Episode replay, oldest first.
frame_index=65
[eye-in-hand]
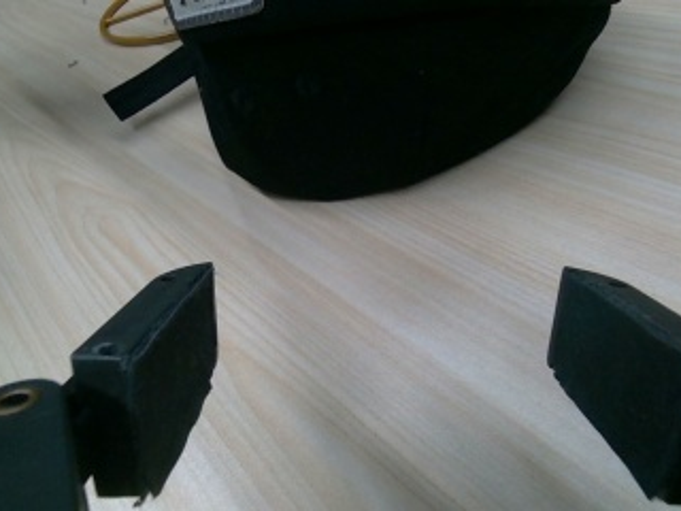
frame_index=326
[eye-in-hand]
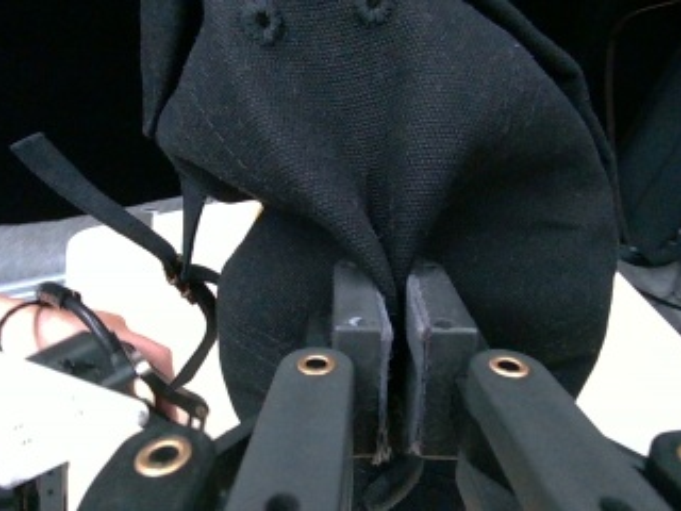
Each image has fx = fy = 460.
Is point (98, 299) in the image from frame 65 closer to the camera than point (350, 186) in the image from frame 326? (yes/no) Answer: No
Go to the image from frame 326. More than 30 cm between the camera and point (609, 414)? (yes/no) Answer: Yes
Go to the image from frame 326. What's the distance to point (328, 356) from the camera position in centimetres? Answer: About 7.1 cm
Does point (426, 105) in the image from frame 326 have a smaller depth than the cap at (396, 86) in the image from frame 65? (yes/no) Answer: Yes
